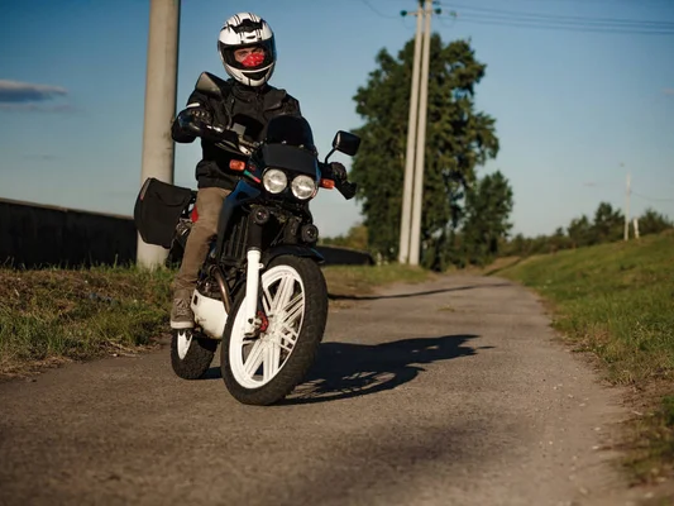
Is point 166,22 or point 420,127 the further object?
point 420,127

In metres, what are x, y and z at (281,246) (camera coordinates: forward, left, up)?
(4.88, 0.29, 0.04)

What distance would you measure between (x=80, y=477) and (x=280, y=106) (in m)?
3.02

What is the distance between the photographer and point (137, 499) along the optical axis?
2.96 m

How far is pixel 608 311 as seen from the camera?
10807 mm

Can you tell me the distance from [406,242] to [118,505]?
3246 centimetres

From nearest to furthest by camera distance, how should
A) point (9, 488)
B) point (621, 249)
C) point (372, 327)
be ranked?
point (9, 488)
point (372, 327)
point (621, 249)

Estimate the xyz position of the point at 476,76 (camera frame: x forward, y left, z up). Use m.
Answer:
(53.88, -8.04, 10.20)

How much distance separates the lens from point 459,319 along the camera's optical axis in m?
11.7

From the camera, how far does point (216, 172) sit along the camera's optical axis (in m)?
5.54

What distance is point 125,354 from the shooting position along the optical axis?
22.3 feet

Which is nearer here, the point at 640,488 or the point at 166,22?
the point at 640,488

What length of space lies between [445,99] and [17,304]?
4634 cm

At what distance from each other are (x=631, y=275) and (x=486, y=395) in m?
15.5

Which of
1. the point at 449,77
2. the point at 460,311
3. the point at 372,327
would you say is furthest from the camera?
the point at 449,77

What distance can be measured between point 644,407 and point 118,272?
6.79m

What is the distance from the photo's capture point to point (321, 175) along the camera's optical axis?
507 cm

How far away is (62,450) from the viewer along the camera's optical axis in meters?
3.56

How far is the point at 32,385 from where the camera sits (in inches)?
204

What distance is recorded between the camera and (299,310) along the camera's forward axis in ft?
15.6

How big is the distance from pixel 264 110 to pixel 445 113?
4682 cm

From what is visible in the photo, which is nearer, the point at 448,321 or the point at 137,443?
the point at 137,443

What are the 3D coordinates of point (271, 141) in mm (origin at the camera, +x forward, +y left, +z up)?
(4875, 344, 585)
